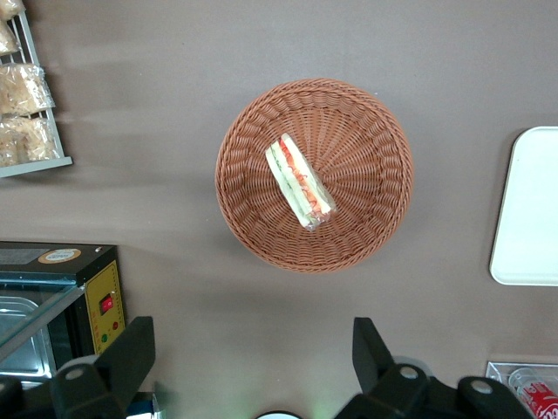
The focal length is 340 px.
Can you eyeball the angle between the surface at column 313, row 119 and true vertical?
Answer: 86 degrees
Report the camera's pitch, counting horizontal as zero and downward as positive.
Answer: 74 degrees
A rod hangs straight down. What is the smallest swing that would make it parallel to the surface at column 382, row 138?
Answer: 28 degrees
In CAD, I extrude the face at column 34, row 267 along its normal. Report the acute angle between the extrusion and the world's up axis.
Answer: 86 degrees
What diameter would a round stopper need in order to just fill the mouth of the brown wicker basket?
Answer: 274 millimetres
